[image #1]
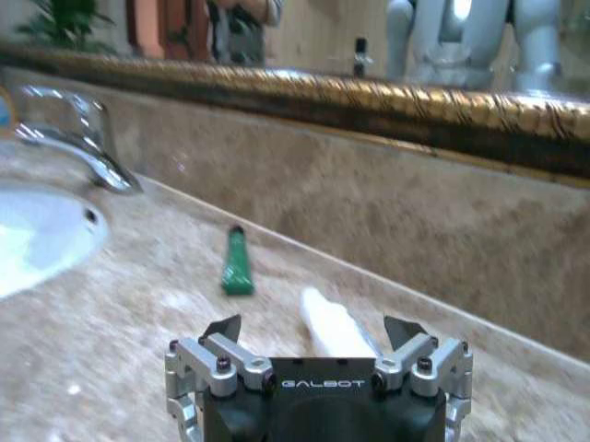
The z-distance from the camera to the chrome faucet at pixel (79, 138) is 51.9 cm.
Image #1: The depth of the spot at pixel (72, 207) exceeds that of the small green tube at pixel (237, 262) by 19.9 cm.
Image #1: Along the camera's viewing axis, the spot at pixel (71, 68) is 69.3 cm out.
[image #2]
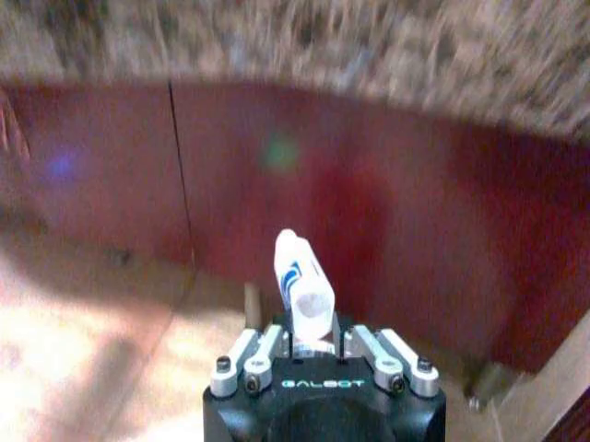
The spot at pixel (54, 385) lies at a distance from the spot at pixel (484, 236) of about 97.0 cm.
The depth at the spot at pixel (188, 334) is 83.5 cm.
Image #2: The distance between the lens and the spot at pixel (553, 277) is 50.7 cm.
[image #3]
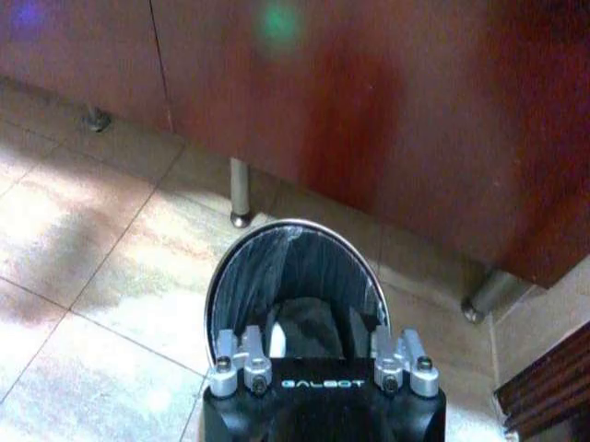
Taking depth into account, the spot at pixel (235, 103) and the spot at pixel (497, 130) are 42.0 cm apart.
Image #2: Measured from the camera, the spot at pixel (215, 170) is 59.1 cm away.
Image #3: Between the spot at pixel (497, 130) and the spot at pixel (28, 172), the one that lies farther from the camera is the spot at pixel (28, 172).
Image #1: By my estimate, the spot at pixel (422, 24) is 98.7 cm from the camera.
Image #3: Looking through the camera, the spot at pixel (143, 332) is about 60.8 cm away.
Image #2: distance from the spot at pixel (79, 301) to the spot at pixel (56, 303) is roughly 6.1 cm
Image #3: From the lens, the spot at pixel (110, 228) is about 72.0 cm away.
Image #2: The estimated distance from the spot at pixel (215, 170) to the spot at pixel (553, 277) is 62.2 cm.
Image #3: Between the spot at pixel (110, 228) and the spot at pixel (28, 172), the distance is 27.0 cm.
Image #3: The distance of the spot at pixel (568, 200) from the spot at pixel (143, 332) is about 76.4 cm.
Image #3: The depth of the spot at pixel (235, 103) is 54.1 cm.
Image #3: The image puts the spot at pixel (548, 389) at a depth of 51.3 cm.
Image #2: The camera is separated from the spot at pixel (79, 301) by 87.3 cm.
